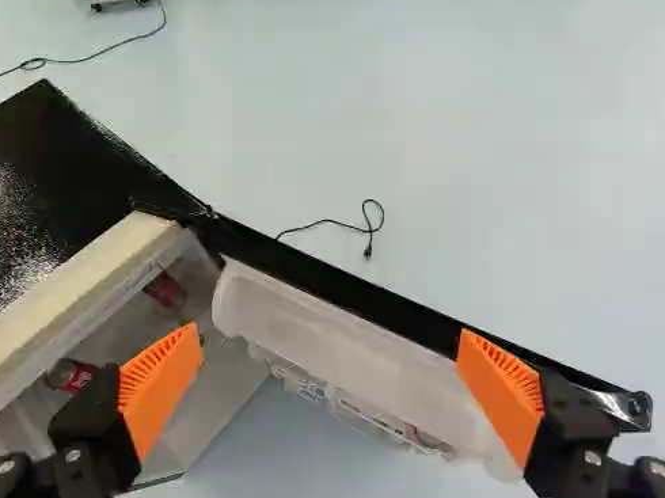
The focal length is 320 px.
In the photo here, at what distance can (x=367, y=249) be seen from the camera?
1290 millimetres

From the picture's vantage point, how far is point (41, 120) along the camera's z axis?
47.0 centimetres

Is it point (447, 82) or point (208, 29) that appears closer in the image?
point (447, 82)

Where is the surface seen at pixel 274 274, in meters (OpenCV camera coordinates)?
(-0.061, 0.029, 0.348)

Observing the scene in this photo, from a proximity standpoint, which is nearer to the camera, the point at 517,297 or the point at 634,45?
the point at 517,297

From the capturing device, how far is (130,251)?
0.349 meters

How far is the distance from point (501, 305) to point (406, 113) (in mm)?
1058

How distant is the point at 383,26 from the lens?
2124 millimetres

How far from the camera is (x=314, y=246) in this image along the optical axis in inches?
51.16

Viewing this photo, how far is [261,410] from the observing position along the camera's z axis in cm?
96.7

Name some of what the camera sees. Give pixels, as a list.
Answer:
- door [353,337]
- thin black cable [338,224]

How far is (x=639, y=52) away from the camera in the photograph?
192.8 cm

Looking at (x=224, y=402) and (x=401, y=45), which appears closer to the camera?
(x=224, y=402)

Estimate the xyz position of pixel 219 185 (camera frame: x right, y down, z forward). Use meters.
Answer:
(-0.503, -0.280, 1.469)

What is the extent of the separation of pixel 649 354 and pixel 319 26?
2369mm

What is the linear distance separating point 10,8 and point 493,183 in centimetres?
352.9

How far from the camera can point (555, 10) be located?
2.193 meters

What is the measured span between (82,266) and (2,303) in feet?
0.289
